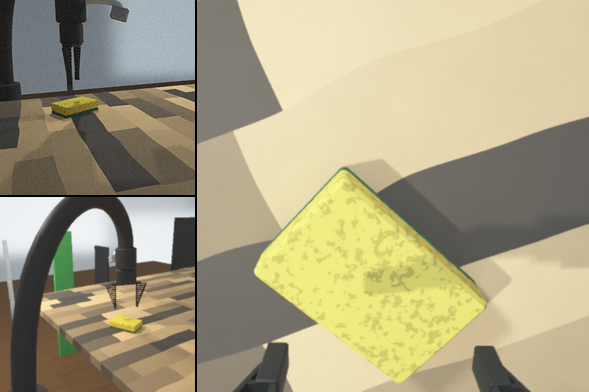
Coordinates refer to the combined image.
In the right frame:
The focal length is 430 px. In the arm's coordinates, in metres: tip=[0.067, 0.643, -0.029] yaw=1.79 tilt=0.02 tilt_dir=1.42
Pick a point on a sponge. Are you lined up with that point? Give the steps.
Sponge: pixel (370, 277)
Spot straight below the gripper: (375, 290)
Error right in the picture ≈ -0.003 m
Error up in the picture ≈ 0.007 m
Picture right, in the arm's axes = (cos(yaw), sin(yaw)) = (cos(1.79), sin(1.79)) = (-0.217, 0.976)
Picture up, in the arm's axes = (-sin(yaw), cos(yaw)) = (-0.976, -0.217)
Move = error right × picture right + error up × picture up = -0.003 × (-0.217, 0.976) + 0.007 × (-0.976, -0.217) = (-0.006, -0.004) m
Goal = tip + move = (0.067, 0.643) + (-0.006, -0.004) = (0.061, 0.639) m
Distance to move = √((-0.006)² + (-0.004)²) = 0.007 m
Lined up (within 0.02 m)? 0.007 < 0.02, so yes
